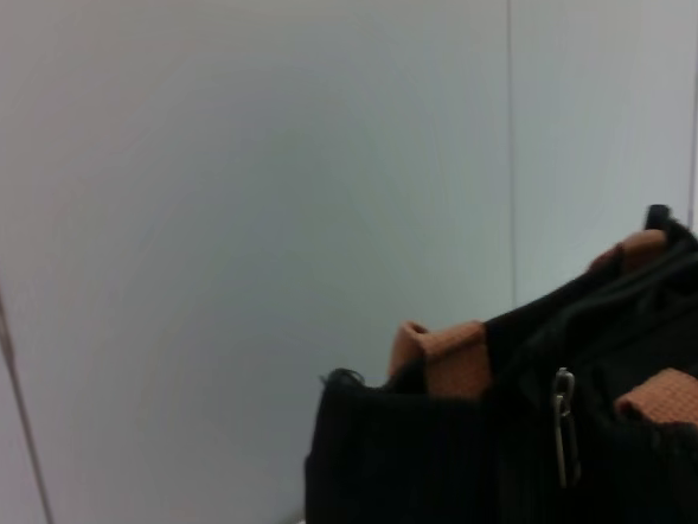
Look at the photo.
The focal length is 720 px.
I want to know how far the surface at <549, 224> is from the camera. I need it in cm.

Roughly 69.4 centimetres from the viewpoint.

Judging by depth only, is the surface at <312, 202> nearer to the viewer than the surface at <149, 237>?

No

Work out how far the surface at <667, 58> is from the camera's viewpoint. I need it in cm.

That's 78.6 centimetres.

The surface at <371, 349> and the surface at <679, 58>: how much farther off is the second one? I need it in cm.

Roughly 26.9 centimetres farther from the camera.

